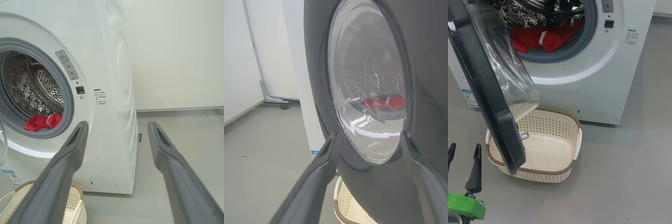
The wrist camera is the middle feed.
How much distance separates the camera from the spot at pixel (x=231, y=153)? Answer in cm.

63.7 centimetres

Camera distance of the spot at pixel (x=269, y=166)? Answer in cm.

58.4 centimetres

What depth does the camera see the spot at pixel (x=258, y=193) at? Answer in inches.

19.9 inches

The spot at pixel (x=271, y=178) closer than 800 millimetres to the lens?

yes

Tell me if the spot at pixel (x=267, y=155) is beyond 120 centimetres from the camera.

no

